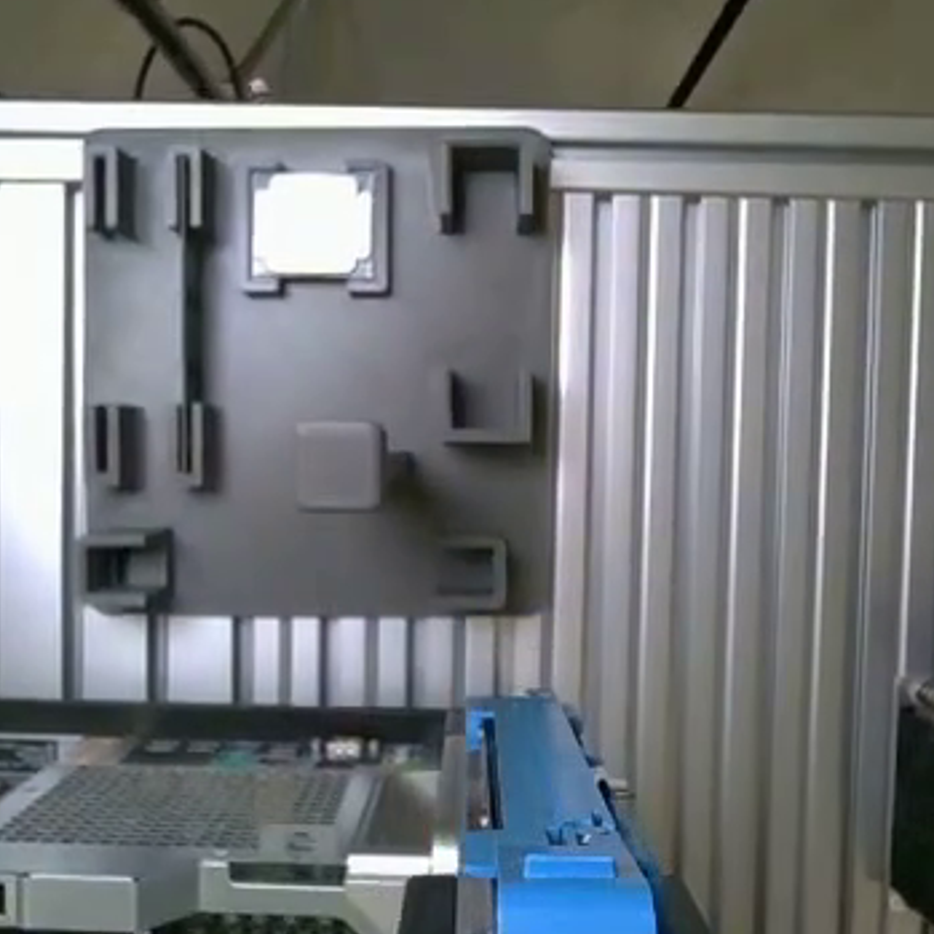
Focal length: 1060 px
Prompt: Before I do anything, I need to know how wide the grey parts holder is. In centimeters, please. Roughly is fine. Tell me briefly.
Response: Probably around 21 centimetres.

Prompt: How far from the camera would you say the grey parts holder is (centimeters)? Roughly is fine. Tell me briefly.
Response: Maybe 47 centimetres.

